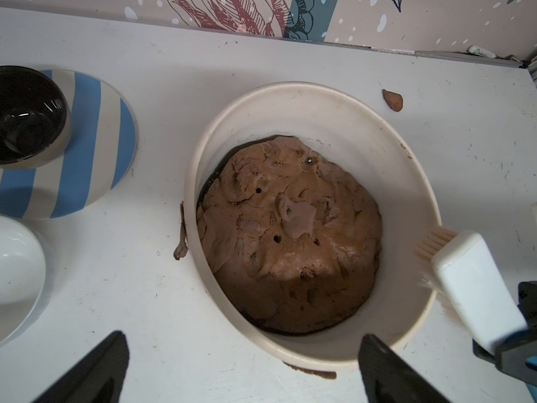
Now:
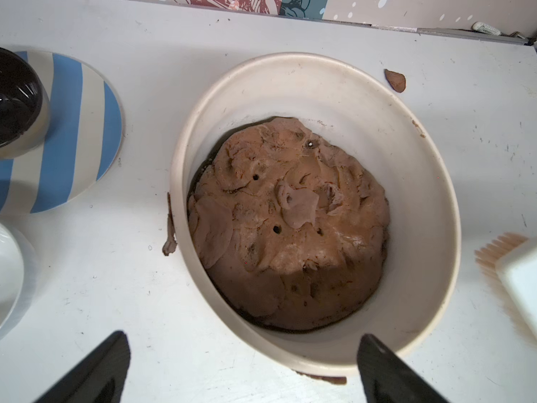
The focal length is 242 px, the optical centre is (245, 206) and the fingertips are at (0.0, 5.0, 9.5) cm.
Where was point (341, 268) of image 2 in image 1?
[336, 276]
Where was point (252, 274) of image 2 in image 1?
[253, 279]
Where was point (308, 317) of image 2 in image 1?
[304, 321]
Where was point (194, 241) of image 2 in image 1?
[203, 247]
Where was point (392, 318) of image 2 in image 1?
[381, 323]
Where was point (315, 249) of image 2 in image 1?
[312, 257]
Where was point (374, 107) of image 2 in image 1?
[366, 129]
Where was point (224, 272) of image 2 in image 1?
[228, 277]
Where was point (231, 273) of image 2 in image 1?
[235, 278]
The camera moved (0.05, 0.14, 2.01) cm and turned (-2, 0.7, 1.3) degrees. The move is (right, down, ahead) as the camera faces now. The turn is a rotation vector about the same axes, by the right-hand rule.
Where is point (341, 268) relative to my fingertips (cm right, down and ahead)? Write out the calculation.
Match in image 1: (336, 276)
Lens distortion: small
Corrected for the turn = (336, 276) rotated by (2, -0.7, -1.3) degrees = (333, 265)
Shift in x = 333 - 341 = -8 px, too small to triangulate
Estimated depth ≈ 21.0 cm
Right of the camera ≈ 8.4 cm
Down from the camera ≈ 5.0 cm
Offset = (right, down, depth) - fingertips = (8.4, 5.0, 21.0) - (0.0, 5.0, 9.5) = (8.4, 0.0, 11.5) cm
Between the fingers? no
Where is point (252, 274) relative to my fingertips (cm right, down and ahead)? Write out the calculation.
Match in image 1: (253, 279)
Lens distortion: small
Corrected for the turn = (253, 279) rotated by (2, -0.7, -1.3) degrees = (252, 270)
Shift in y = 270 - 274 = -4 px, too small to triangulate
Estimated depth ≈ 19.5 cm
Right of the camera ≈ 0.5 cm
Down from the camera ≈ 5.1 cm
Offset = (right, down, depth) - fingertips = (0.5, 5.1, 19.5) - (0.0, 5.0, 9.5) = (0.5, 0.1, 10.0) cm
Between the fingers? no
